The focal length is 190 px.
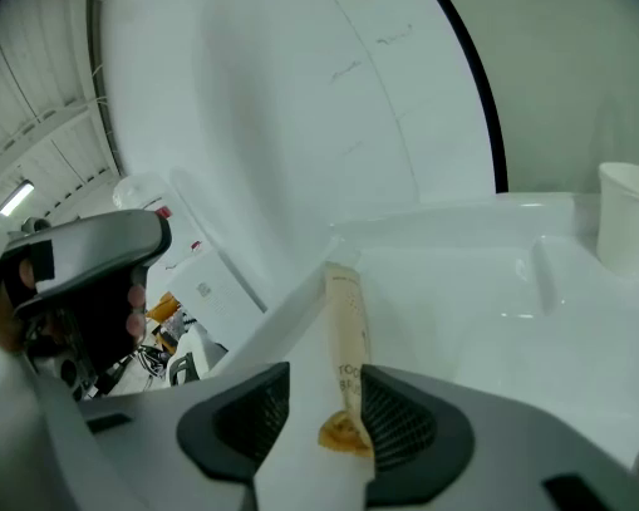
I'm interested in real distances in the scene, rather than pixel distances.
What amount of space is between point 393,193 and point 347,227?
91 millimetres

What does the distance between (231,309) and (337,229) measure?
2.590 ft

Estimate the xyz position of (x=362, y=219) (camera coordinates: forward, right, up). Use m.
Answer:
(0.285, 0.064, 0.056)

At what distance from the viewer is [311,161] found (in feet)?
0.970

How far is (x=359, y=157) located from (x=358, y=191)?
5.0cm

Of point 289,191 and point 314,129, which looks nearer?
point 314,129

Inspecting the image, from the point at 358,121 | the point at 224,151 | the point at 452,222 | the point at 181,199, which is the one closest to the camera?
the point at 452,222

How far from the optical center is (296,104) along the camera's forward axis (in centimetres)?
24.7

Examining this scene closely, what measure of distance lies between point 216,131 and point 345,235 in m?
0.402

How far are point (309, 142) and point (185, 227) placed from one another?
2.684 ft

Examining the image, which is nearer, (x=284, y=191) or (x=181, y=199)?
(x=284, y=191)

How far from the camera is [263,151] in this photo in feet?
1.136

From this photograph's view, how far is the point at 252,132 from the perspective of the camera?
331mm

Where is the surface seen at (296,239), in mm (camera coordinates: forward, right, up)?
(450, -54, 39)

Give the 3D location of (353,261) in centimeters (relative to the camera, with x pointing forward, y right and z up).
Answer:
(27.8, 5.0, -0.9)

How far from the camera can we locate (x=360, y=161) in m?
0.245

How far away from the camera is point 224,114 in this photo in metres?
0.345

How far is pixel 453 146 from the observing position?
163 millimetres

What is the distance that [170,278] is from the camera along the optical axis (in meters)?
0.736

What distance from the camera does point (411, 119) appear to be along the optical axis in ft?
0.577

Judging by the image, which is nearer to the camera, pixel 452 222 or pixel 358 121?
pixel 452 222

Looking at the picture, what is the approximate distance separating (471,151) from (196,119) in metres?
0.605

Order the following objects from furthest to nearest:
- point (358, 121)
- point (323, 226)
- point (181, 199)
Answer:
1. point (181, 199)
2. point (323, 226)
3. point (358, 121)
